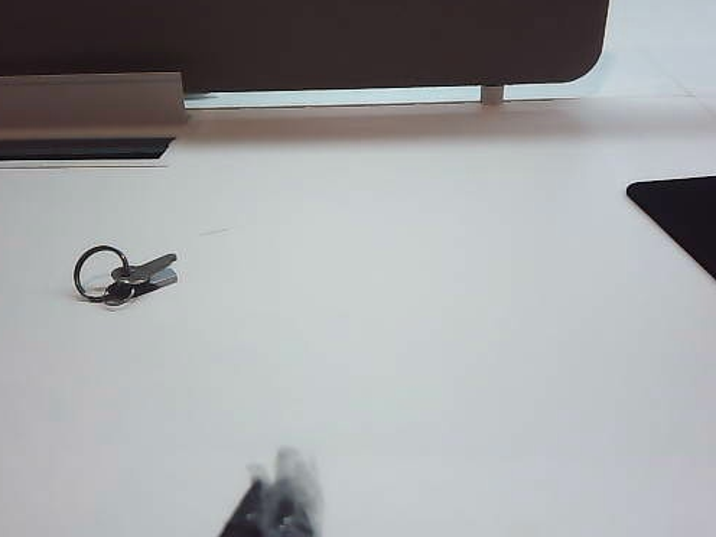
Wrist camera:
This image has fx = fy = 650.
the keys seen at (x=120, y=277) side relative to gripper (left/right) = left
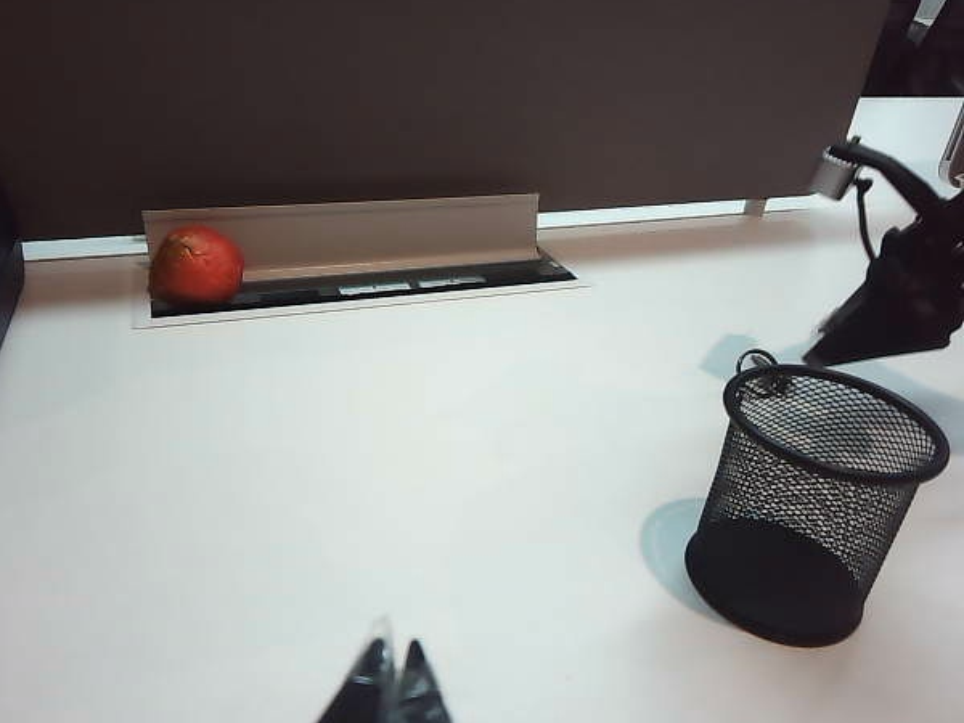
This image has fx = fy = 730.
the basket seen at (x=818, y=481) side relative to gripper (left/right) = right
